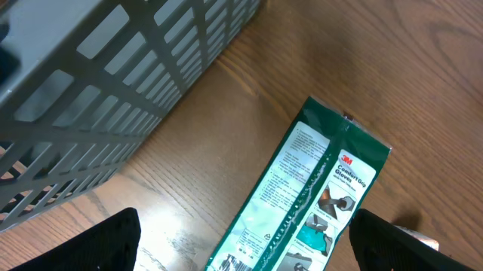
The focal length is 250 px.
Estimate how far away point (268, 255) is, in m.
0.310
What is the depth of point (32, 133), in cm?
10.9
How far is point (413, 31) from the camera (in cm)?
36.8
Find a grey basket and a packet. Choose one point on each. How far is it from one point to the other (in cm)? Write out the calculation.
Grey basket: pixel (96, 86), depth ≈ 12.3 cm
Packet: pixel (327, 160), depth ≈ 33.1 cm
Difference in the image plane ≈ 19.8 cm
Depth difference = 33.1 − 12.3 = 20.8 cm
Straight-line distance = √(difference in the image plane² + depth difference²) = √(19.8² + 20.8²) = 28.7 cm
